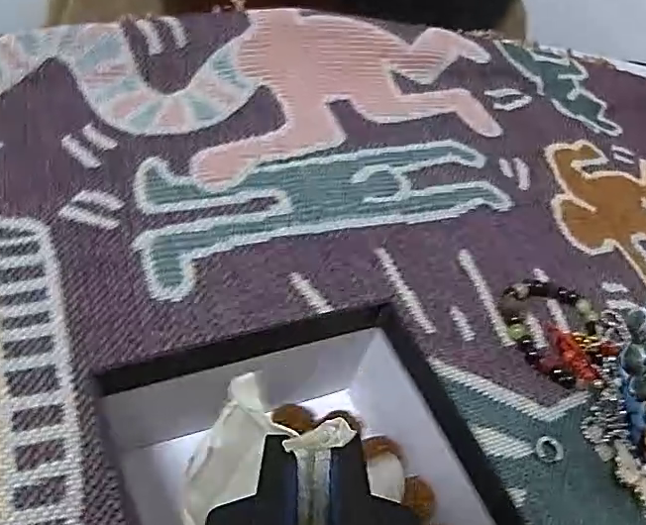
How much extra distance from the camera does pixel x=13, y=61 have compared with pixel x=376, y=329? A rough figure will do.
With pixel x=376, y=329 set to zero depth, pixel x=13, y=61 sits at 13 cm.
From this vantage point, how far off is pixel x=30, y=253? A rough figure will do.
From the lens, pixel x=30, y=253 is about 26 cm away.
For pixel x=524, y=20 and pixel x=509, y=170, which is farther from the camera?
Between pixel x=509, y=170 and pixel x=524, y=20, the one that lies farther from the camera is pixel x=524, y=20.
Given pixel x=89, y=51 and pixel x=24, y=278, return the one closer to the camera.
Comparing pixel x=89, y=51 and pixel x=24, y=278, the smaller distance from the camera belongs to pixel x=24, y=278.
